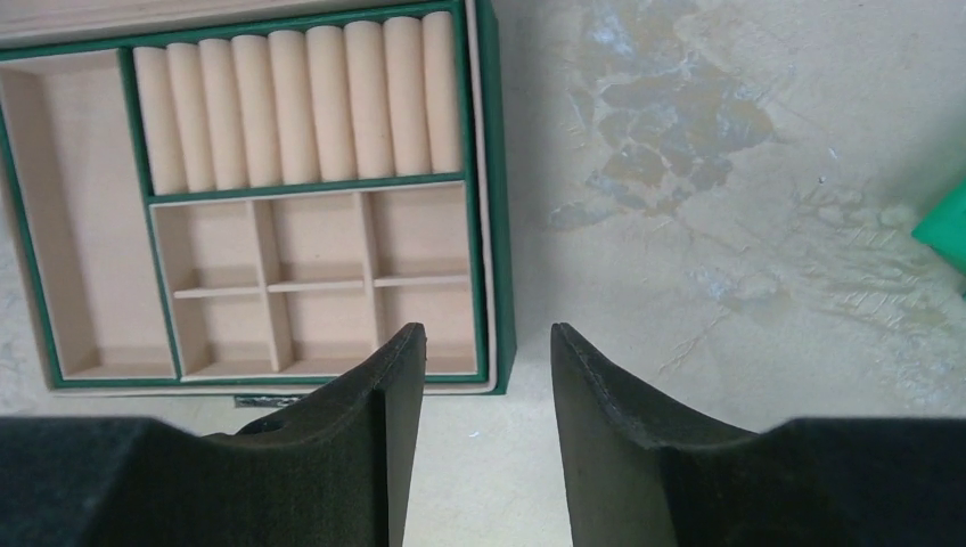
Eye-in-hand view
**Question:** Operator check: the green jewelry box at [226, 279] left or right of TCP?
**Answer:** Left.

**Question:** How far past the fingertips, in the pointing direction, is the green jewelry box at [226, 279]?
**Answer:** 7 cm.

